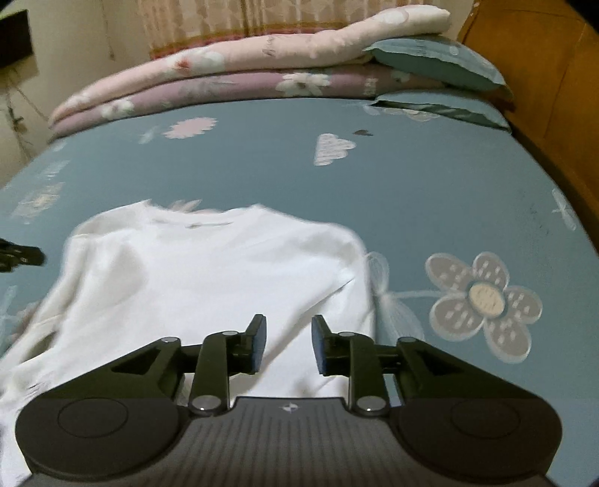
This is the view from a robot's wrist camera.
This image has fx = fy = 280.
- In this image, which is closer: point (85, 175) or point (283, 394)? Tell me briefly.
- In the depth comparison of point (85, 175) and point (283, 394), the closer one is point (283, 394).
- Point (279, 262) — depth, in centimeters? Round it. Tell me briefly.
- Point (279, 262) appears at a camera distance of 31 centimetres.
- does point (245, 20) sit further than 120 centimetres away from the lens
Return a boolean.
- true
